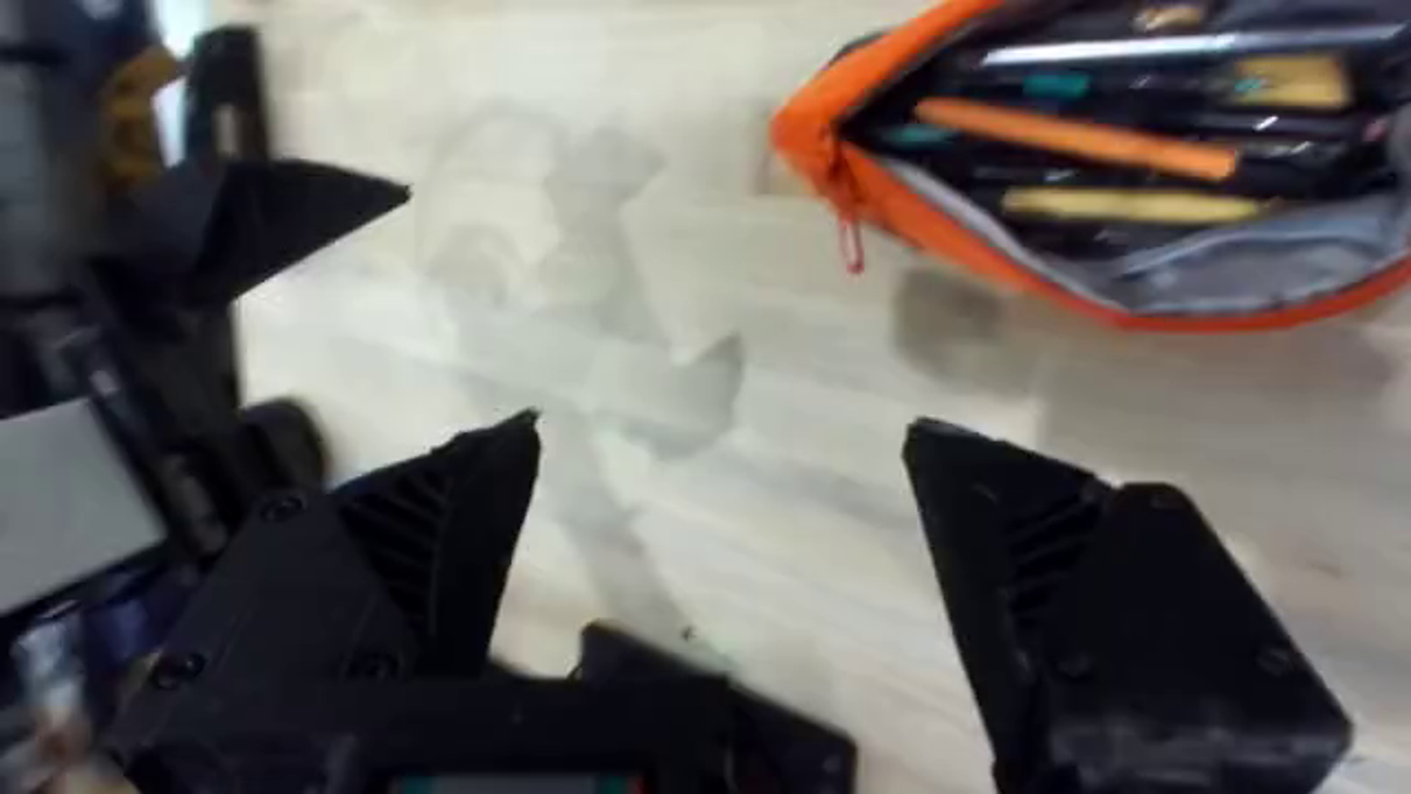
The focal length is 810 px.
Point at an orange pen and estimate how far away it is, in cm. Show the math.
Location: (1094, 142)
Edge pixels: (915, 109), (1236, 167)
Size in pixels = sqrt((1236 - 915)^2 + (167 - 109)^2) = 326 px
True size ≈ 11.3 cm
Distance from the camera = focal length * true size / size in pixels = 810 * 11.3 / 326 = 28.1 cm
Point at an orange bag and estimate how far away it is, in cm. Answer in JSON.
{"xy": [860, 186], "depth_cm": 29.5}
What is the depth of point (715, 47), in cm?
40.9
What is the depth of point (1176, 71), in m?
0.27
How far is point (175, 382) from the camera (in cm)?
29.1
